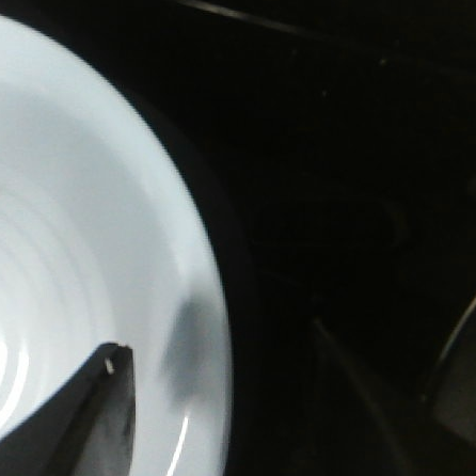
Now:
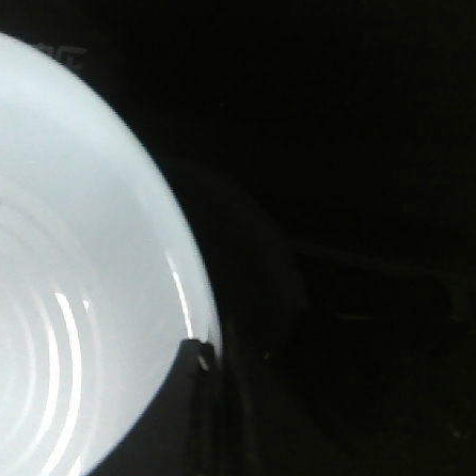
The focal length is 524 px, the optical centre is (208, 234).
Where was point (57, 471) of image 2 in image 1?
out of view
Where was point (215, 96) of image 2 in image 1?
out of view
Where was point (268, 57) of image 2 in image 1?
out of view
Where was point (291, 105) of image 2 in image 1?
out of view
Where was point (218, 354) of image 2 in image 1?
on the gripper
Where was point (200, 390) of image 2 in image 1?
on the gripper
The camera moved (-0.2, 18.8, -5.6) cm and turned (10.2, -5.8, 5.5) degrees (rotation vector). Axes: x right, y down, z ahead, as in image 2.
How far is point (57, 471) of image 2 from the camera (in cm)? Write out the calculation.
In image 1: out of view, so can't triangulate
Depth by eye ~ 13.9 cm
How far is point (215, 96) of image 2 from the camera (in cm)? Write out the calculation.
In image 1: out of view, so can't triangulate
Depth by eye ~ 18.4 cm
